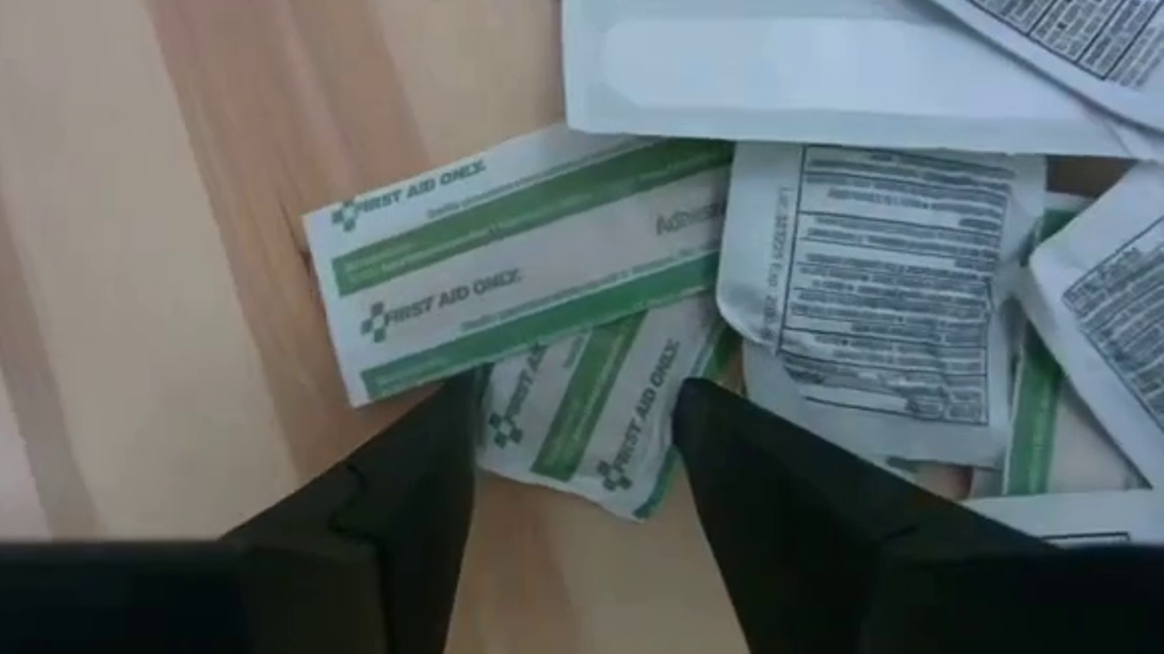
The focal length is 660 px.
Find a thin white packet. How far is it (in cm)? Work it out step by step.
Location: (875, 234)
Edges: (717, 285), (996, 310)
Size in the image = √((996 − 717)² + (310 − 285)²) = 280 px
Actual size ≈ 4.3 cm
Distance from the camera = focal length × actual size ÷ size in the image = 660 × 4.3 ÷ 280 = 10.1 cm
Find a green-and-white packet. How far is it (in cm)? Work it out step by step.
Location: (552, 234)
Edges: (497, 145), (562, 338)
Size in the image = √((562 − 497)² + (338 − 145)²) = 204 px
Actual size ≈ 3.4 cm
Distance from the camera = focal length × actual size ÷ size in the image = 660 × 3.4 ÷ 204 = 11.0 cm
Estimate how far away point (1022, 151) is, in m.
0.099
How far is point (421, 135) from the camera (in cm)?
11.4
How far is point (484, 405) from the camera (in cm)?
11.0
